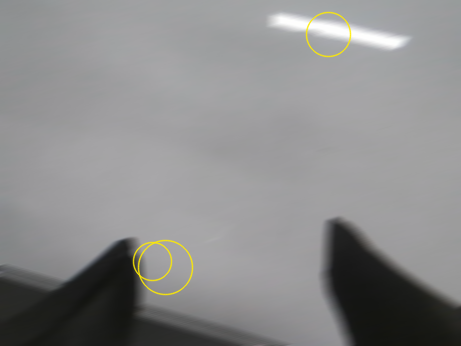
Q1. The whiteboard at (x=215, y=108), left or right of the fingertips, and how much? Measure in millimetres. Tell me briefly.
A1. Should be 17 mm left.

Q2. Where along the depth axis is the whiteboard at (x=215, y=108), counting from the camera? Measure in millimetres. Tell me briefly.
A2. Approximately 344 mm.

